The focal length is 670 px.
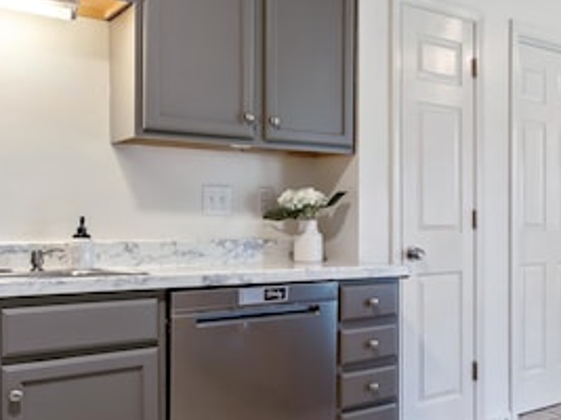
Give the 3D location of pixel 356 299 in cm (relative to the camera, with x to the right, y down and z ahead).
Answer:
(29, 34, 251)

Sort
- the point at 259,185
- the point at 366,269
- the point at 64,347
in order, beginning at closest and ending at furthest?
1. the point at 64,347
2. the point at 366,269
3. the point at 259,185

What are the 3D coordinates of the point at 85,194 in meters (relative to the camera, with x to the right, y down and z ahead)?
(-0.70, -0.06, 2.70)

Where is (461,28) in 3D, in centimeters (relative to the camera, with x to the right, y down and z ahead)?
(89, -90, 318)

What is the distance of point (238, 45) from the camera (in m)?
2.66

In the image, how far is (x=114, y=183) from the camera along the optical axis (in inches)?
108

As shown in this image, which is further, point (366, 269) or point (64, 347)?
point (366, 269)

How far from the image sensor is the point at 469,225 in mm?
3188

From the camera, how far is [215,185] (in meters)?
2.93

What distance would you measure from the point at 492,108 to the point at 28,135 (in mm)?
2078

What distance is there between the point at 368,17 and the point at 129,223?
1.33 metres

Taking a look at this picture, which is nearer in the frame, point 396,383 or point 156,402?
point 156,402

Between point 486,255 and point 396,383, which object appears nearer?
point 396,383

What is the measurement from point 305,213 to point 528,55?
1.68 m

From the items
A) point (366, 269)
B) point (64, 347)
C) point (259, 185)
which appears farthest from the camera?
point (259, 185)

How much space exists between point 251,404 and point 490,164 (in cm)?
174

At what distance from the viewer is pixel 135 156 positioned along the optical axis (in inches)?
109

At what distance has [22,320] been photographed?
199 cm

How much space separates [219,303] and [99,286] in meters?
0.37

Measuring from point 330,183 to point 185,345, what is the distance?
3.67 ft

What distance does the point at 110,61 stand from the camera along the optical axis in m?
2.75

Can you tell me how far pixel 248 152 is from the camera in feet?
9.80

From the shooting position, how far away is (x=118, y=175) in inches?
108
